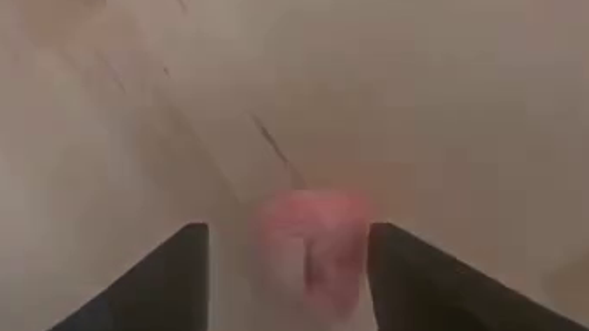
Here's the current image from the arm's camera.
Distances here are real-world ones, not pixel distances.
The direct distance between point [340, 236] and point [262, 115] works out to 3.2 centimeters.
The z-distance from the camera to point [25, 204] is 13.9 centimeters.
From the look of it, point [361, 169] is 12.9 centimeters from the camera.
From the look of it, point [398, 86] is 12.4 centimeters from the camera.
Point [340, 236] is at a depth of 12.0 centimeters.
Looking through the camera, point [262, 115] is about 12.8 centimeters away.
Point [541, 81] appears at a camera distance of 12.1 centimeters.
